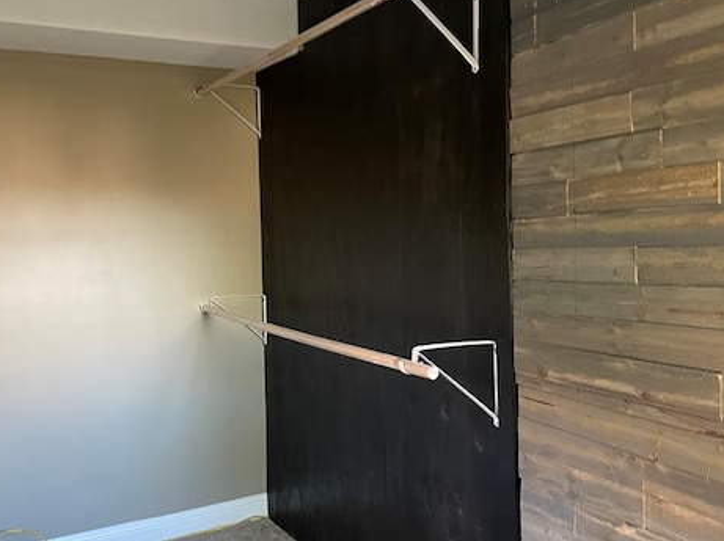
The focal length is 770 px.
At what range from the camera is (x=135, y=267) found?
10.5 feet

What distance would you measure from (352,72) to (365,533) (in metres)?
1.60

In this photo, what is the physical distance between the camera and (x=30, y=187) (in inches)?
117

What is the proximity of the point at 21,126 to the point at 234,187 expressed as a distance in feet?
2.97

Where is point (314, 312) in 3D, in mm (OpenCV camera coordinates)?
(-182, 162, 2943)

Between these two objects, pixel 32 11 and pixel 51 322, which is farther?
pixel 51 322

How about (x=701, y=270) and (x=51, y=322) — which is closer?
(x=701, y=270)

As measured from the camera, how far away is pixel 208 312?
3319 millimetres

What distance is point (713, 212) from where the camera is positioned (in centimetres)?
144

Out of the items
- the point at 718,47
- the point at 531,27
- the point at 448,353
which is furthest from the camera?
the point at 448,353

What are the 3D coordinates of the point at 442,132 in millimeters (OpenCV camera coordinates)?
(228, -395, 2187)

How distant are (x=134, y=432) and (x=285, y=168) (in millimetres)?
1279

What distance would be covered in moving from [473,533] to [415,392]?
1.45 feet

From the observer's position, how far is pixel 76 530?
3.13 metres

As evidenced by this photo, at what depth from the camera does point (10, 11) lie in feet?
8.25

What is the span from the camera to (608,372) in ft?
5.51

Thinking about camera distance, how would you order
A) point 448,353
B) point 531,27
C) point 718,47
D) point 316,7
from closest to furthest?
point 718,47
point 531,27
point 448,353
point 316,7

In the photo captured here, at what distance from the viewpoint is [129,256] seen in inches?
125

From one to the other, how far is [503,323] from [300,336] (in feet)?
2.50

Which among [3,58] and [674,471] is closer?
[674,471]

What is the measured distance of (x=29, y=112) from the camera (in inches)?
116

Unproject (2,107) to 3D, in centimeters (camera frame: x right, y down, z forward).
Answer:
(-140, -63, 291)

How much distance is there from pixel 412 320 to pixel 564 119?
2.78ft
